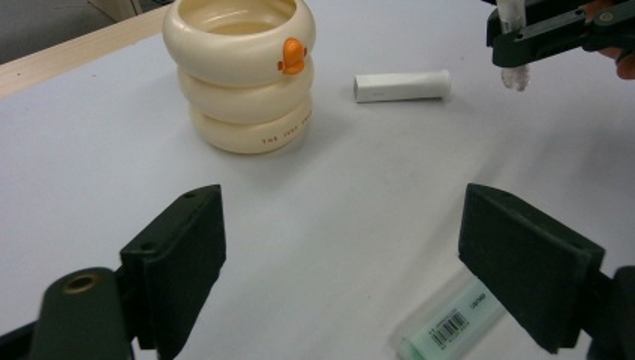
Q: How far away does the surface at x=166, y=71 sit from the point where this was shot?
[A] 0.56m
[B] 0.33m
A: [B] 0.33m
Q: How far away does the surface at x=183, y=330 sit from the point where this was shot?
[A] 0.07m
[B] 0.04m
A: [A] 0.07m
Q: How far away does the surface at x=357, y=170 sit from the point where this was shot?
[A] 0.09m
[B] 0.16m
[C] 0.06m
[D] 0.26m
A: [D] 0.26m
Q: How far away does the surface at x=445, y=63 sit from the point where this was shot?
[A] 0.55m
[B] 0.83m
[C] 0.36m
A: [C] 0.36m
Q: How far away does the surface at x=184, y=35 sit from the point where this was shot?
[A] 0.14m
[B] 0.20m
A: [B] 0.20m
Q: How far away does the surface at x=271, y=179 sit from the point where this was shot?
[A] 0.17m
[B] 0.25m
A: [B] 0.25m
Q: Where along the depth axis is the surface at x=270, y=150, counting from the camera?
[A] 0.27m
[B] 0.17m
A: [A] 0.27m
